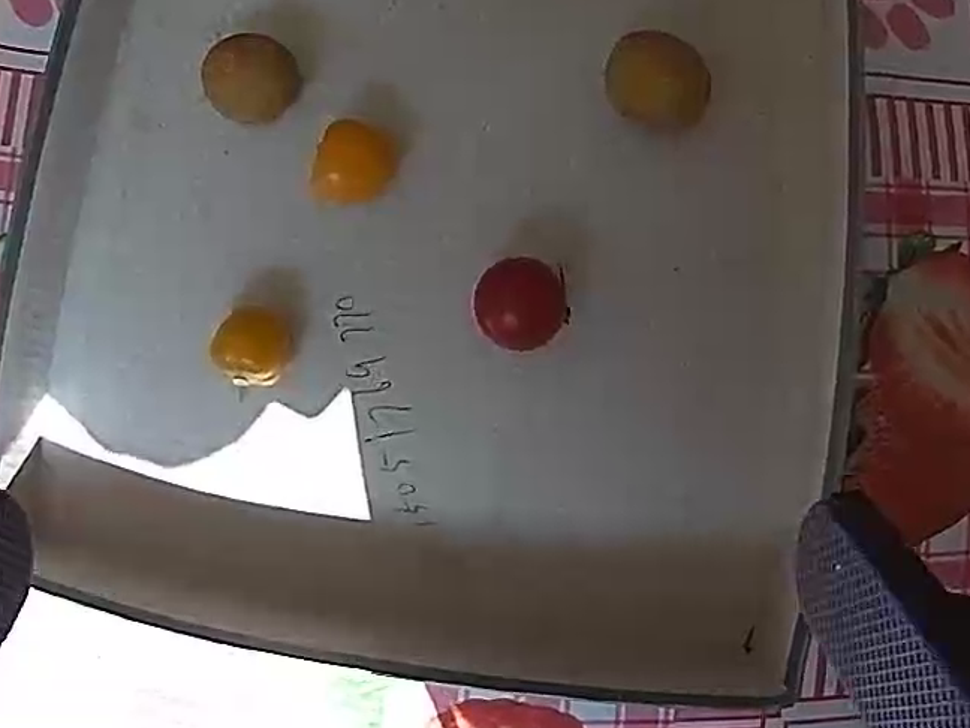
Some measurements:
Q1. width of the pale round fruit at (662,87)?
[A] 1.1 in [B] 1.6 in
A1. [A]

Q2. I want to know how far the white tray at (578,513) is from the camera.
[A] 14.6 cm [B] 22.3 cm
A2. [B]

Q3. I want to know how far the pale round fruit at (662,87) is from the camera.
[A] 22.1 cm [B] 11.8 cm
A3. [A]

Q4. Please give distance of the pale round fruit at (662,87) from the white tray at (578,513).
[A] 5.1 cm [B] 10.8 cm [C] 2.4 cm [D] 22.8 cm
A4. [B]

